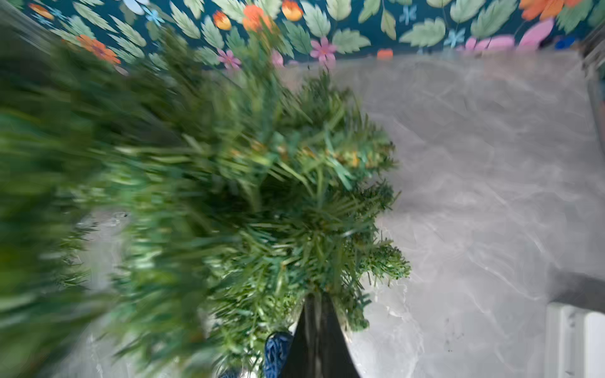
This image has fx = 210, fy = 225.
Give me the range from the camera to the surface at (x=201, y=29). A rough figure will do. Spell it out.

Four hundred fifty-nine millimetres.

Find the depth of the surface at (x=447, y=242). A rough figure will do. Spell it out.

Three hundred sixteen millimetres.

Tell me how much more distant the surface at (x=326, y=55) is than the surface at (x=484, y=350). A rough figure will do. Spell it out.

One hundred eighty-eight millimetres.

